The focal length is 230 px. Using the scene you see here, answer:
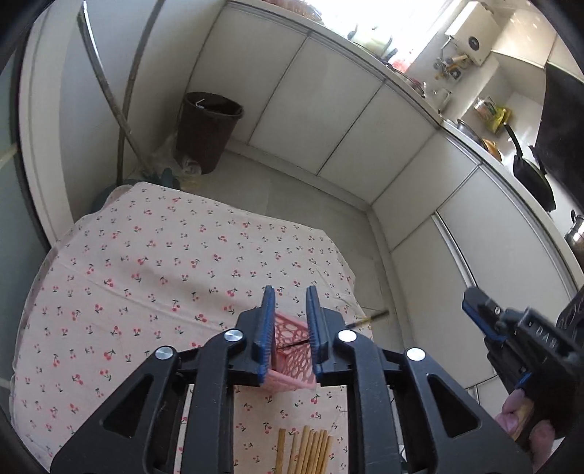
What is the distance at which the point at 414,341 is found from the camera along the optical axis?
74.4cm

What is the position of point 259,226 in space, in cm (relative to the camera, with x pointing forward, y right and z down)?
(46.3, -6.6, -2.4)

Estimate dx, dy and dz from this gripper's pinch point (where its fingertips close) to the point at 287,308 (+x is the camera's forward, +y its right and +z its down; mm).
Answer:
(238, -8, 83)

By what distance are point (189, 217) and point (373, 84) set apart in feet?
3.163

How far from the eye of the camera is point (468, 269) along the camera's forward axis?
2.067 ft

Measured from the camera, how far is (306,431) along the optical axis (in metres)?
0.240

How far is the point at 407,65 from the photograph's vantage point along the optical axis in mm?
1067

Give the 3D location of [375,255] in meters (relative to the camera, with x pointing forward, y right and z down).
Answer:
(1.147, 0.445, 0.091)

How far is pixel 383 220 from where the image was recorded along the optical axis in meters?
1.191

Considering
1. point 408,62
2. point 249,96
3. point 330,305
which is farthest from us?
point 408,62

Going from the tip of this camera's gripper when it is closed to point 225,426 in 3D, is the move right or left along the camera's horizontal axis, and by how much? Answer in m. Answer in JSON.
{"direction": "left", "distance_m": 0.017}

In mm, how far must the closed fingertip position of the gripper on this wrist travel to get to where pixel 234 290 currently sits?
236

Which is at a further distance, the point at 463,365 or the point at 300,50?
the point at 300,50

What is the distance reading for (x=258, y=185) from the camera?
103.6cm

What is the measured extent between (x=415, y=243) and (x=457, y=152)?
0.490 meters

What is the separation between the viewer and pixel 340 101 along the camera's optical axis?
88.3cm

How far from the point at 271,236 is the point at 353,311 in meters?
0.234

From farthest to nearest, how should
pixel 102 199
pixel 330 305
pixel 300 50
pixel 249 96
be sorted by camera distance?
pixel 249 96
pixel 300 50
pixel 102 199
pixel 330 305

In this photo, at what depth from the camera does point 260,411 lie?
0.240 metres

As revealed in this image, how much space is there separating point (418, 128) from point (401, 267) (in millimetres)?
723

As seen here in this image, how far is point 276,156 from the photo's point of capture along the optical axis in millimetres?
1113

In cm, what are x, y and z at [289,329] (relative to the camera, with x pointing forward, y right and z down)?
(25.8, -0.3, 11.1)

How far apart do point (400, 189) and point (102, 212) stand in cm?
125.9

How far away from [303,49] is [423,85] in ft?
2.918

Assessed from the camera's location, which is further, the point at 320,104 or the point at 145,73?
the point at 320,104

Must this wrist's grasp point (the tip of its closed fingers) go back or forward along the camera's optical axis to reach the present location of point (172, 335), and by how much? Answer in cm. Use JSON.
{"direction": "forward", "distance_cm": 12.5}

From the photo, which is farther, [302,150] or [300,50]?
[302,150]
